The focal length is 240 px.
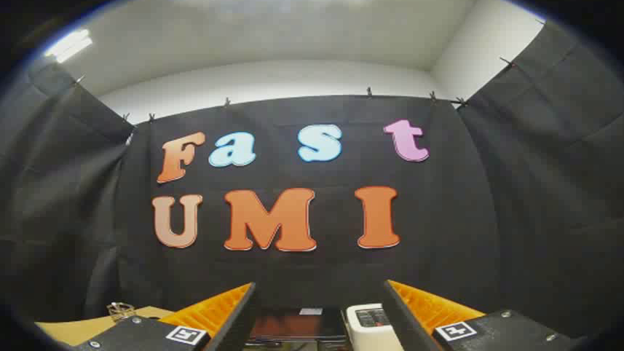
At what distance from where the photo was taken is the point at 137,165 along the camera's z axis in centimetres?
112.0

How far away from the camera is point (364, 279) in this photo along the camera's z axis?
0.853 metres

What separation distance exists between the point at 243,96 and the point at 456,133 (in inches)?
71.99

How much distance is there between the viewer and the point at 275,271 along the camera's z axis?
878mm

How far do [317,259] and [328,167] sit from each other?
463 mm

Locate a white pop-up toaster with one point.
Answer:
(372,332)

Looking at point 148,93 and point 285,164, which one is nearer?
point 285,164

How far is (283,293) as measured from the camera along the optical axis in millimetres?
841

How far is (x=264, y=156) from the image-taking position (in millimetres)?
1107

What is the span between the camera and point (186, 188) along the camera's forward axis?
1.064 meters

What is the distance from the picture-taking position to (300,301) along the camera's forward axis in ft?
2.711

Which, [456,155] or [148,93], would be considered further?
[148,93]

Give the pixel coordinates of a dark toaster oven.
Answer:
(293, 347)

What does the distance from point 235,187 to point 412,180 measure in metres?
0.811

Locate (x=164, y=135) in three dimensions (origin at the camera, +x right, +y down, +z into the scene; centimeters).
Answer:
(-88.6, -30.2, 122.6)

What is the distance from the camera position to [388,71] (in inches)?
95.12

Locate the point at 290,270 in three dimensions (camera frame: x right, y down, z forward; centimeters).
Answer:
(-8.8, 43.2, 87.9)

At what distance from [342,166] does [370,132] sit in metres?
0.265
